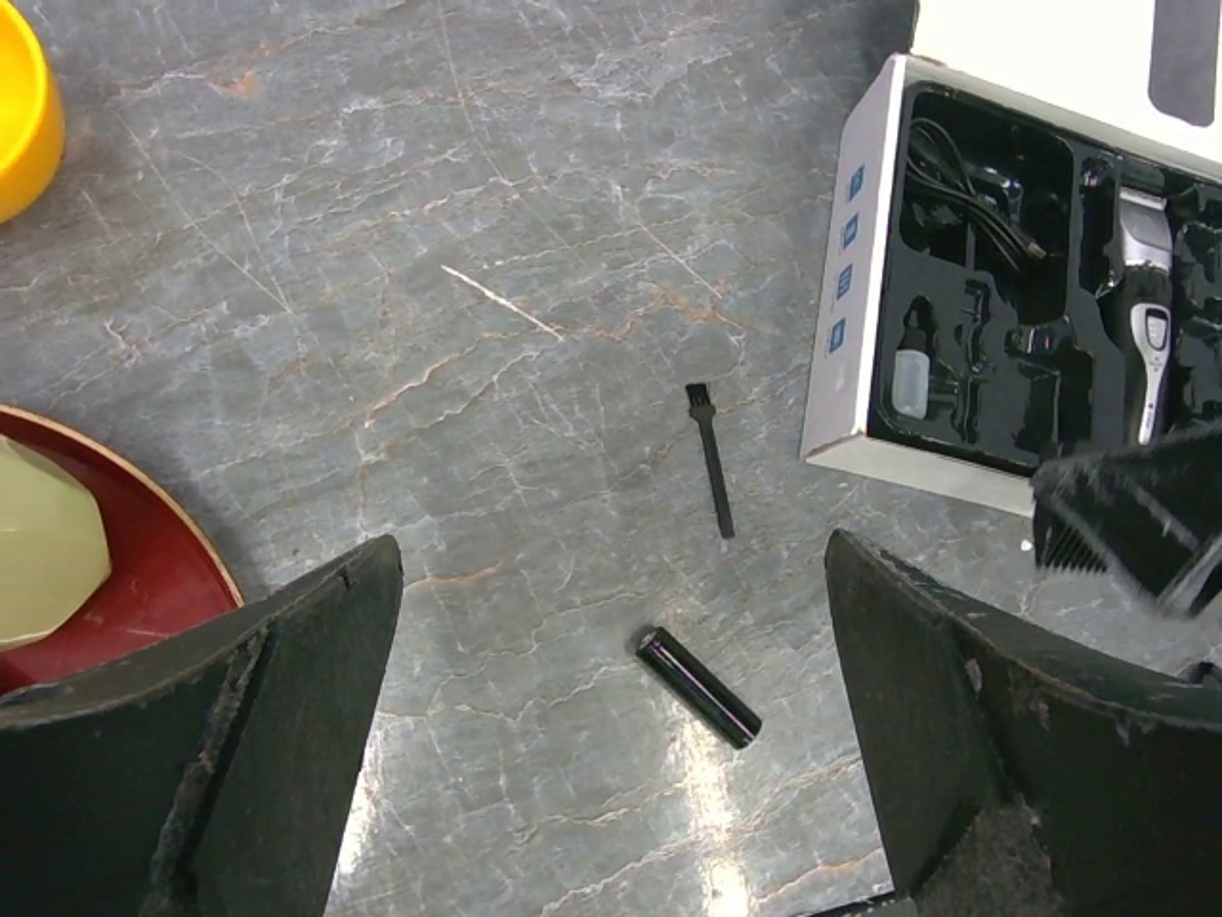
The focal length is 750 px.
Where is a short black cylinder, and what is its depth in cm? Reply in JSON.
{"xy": [659, 650], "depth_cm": 34.3}
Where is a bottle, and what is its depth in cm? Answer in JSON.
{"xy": [909, 381], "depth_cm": 35.1}
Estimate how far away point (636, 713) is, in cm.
34.7
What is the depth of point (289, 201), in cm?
35.9
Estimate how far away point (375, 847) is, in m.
0.32
